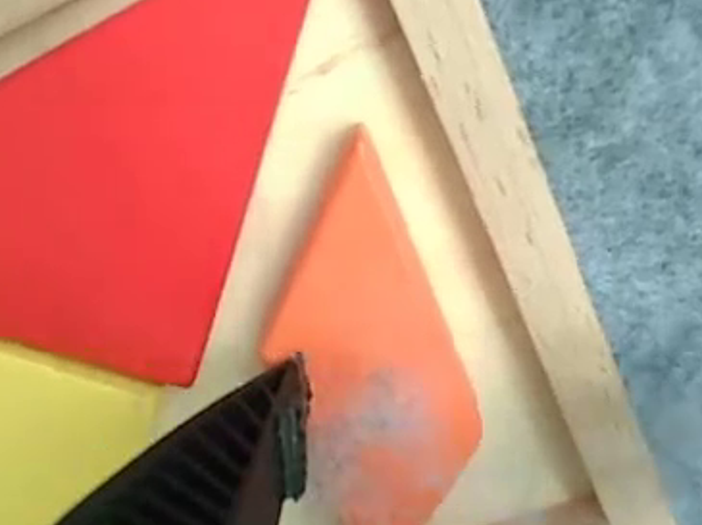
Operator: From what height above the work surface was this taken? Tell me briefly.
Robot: The camera is at 11.4 centimetres.
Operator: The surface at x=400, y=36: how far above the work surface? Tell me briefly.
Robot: It's 0.0 centimetres up.
